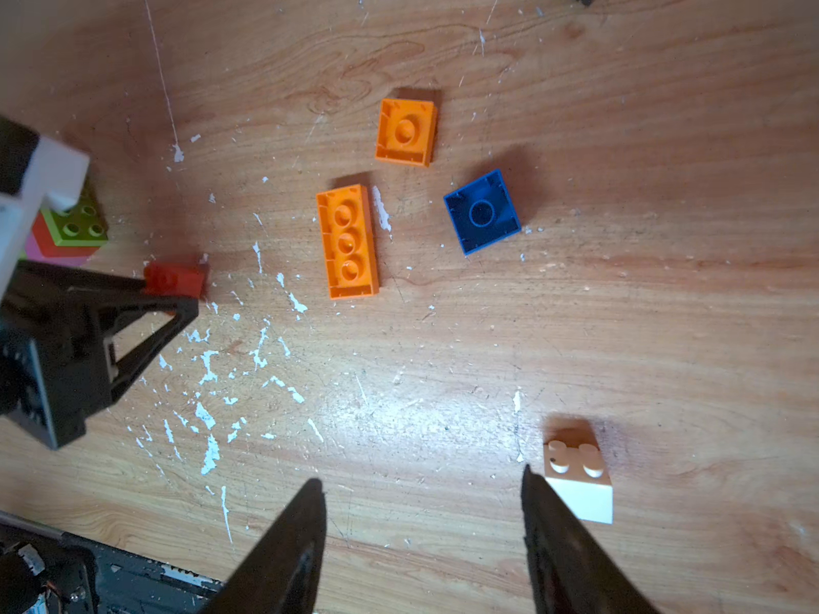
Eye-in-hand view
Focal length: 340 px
Give me the in-plane correction for aiming the gripper at the orange brick seen at (x=343, y=218).
[A] 5 cm left and 3 cm up [B] 5 cm right and 3 cm down [C] 5 cm left and 3 cm down [D] 5 cm right and 3 cm up
[A]
Give me the in-plane correction for aiming the gripper at the green brick seen at (x=77, y=228).
[A] 28 cm left and 1 cm up [B] 28 cm right and 1 cm up
[A]
How much farther forward along the gripper's pointing direction is the orange brick seen at (x=343, y=218) than the fingertips?
[A] 16 cm [B] 31 cm [C] 62 cm
[A]
